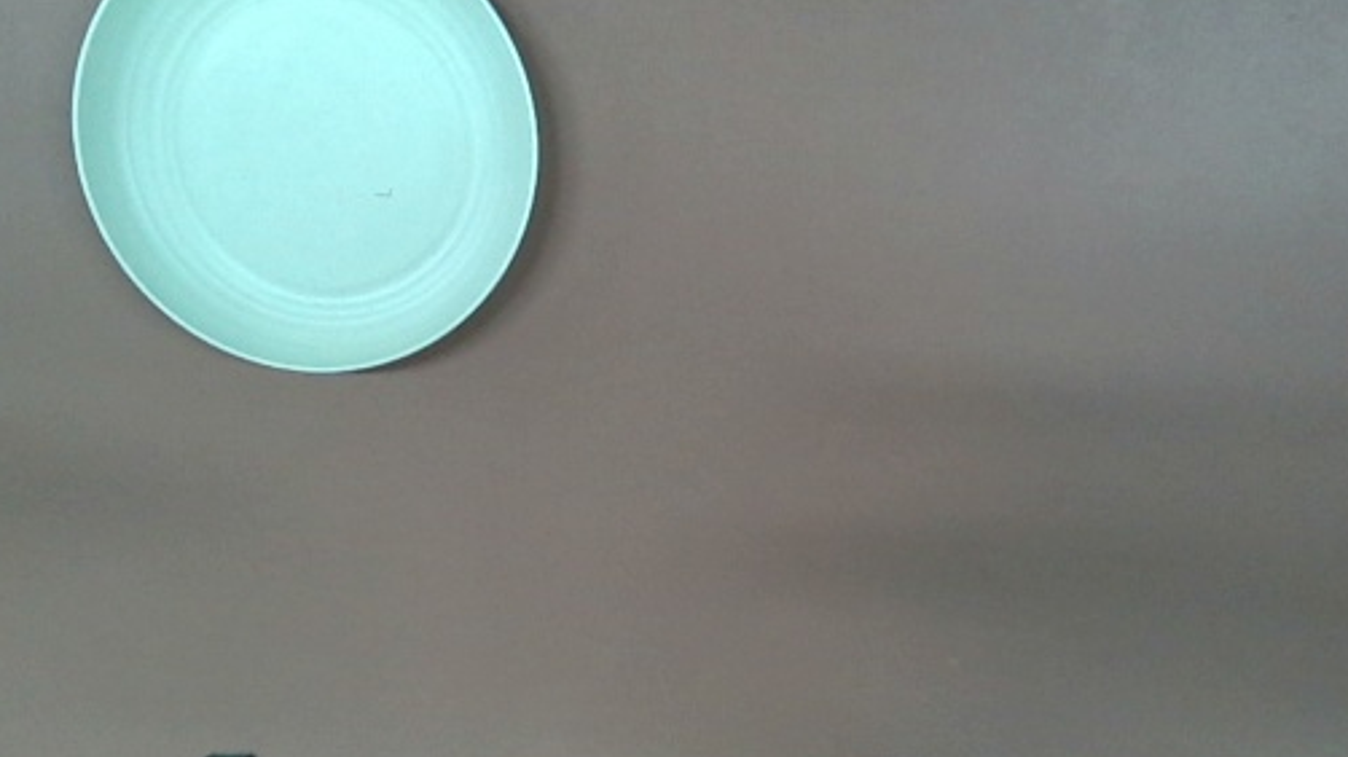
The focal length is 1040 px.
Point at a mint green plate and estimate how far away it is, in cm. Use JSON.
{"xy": [310, 146], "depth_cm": 52.5}
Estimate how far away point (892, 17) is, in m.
0.514
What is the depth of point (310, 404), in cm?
56.3
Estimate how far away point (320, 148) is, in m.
0.525
